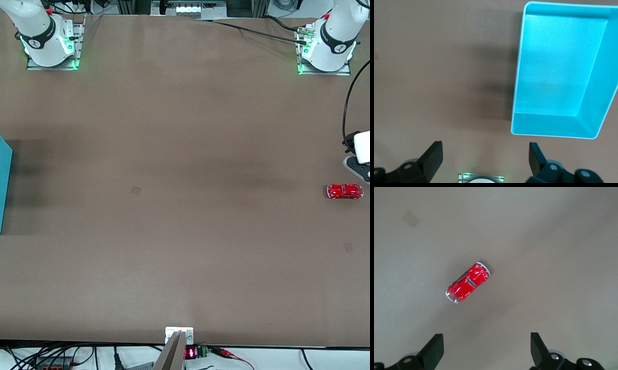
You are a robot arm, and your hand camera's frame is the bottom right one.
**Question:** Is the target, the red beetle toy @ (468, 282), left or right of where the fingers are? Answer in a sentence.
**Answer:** For alignment with the red beetle toy @ (468, 282), the direction of travel is left.

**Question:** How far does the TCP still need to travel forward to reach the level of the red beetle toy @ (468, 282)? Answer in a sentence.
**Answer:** The red beetle toy @ (468, 282) lies ahead of the gripper tips, along the gripper axis, by 16.8 centimeters.

